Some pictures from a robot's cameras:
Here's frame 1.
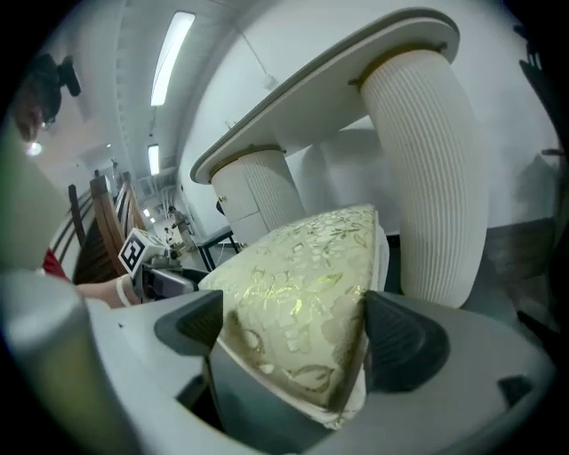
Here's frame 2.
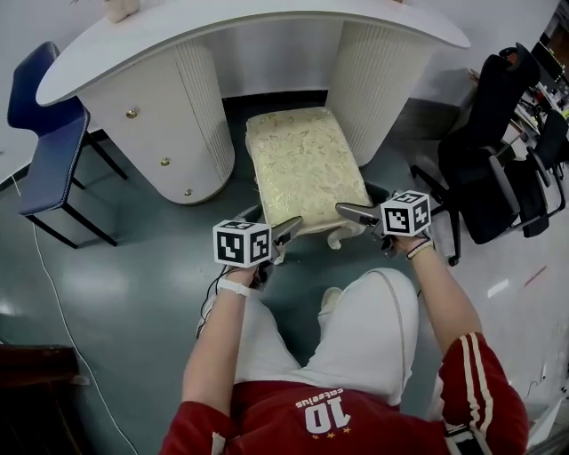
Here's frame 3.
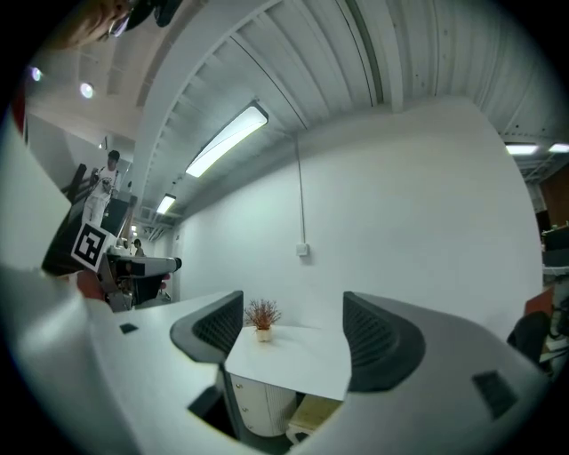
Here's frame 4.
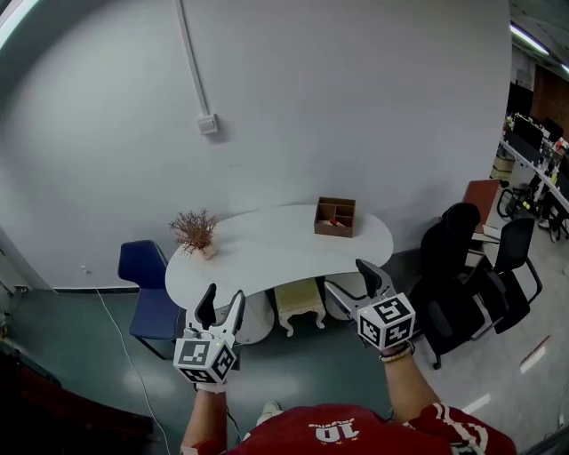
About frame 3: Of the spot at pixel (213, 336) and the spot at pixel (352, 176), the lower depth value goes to the spot at pixel (213, 336).
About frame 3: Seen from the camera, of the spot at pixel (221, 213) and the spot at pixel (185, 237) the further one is the spot at pixel (185, 237).
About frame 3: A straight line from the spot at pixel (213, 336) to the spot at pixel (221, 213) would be 1.987 meters long.
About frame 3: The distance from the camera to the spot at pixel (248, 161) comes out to 1.723 meters.
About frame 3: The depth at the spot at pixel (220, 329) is 0.060 meters.
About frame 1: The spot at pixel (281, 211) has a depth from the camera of 0.552 meters.
